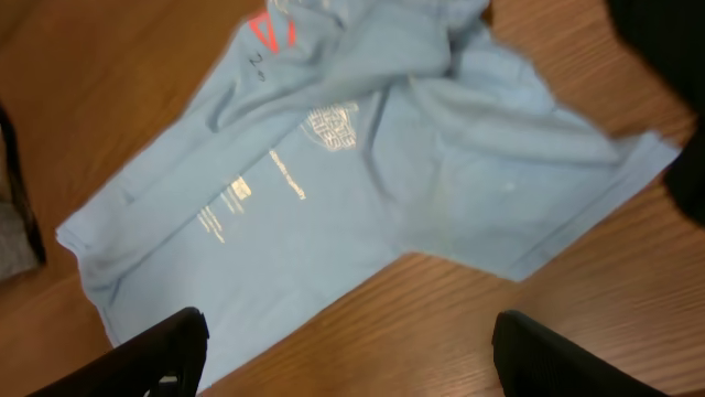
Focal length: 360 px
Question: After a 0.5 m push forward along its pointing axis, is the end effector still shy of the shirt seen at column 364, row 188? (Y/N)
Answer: N

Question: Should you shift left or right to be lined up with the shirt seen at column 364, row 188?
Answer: right

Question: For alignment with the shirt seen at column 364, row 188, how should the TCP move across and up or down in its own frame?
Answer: right 0.013 m, then down 0.070 m

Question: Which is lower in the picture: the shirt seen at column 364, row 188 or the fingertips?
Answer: the fingertips

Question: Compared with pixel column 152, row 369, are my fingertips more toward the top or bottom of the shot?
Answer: top

